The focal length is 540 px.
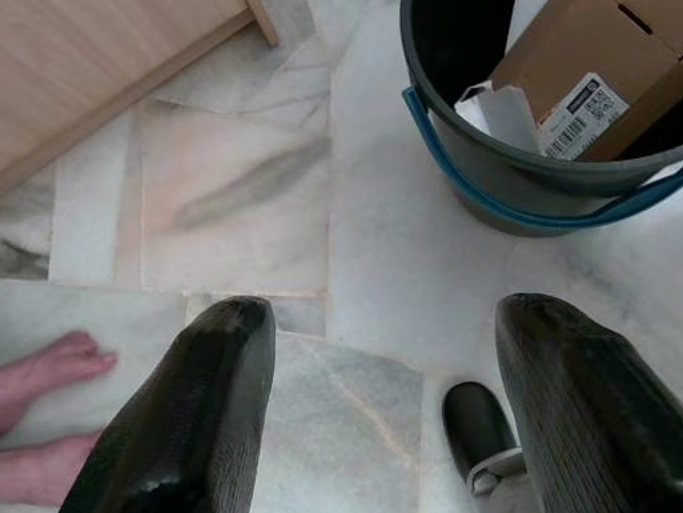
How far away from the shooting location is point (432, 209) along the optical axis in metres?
0.693

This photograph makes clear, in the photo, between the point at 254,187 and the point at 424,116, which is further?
the point at 254,187

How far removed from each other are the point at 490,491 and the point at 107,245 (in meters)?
0.668

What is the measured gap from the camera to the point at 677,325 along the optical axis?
1.956ft

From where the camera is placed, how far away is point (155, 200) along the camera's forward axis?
0.792 m

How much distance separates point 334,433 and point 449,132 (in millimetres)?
385

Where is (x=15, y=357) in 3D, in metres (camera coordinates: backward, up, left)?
(-0.780, -0.150, 0.484)

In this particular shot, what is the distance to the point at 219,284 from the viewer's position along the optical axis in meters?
0.732

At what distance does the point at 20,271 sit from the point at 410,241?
1.963 feet

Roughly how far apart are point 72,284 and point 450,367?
560 millimetres

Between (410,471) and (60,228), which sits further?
(60,228)

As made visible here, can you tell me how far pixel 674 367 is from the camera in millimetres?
585

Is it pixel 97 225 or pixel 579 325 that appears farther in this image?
pixel 97 225

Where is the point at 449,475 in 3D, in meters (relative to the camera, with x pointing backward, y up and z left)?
(-0.606, -0.253, -0.124)

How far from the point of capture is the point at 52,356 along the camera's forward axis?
28.29 inches

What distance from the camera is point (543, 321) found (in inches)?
3.31

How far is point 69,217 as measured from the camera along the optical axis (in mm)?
817

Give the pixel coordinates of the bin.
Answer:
[514,195]
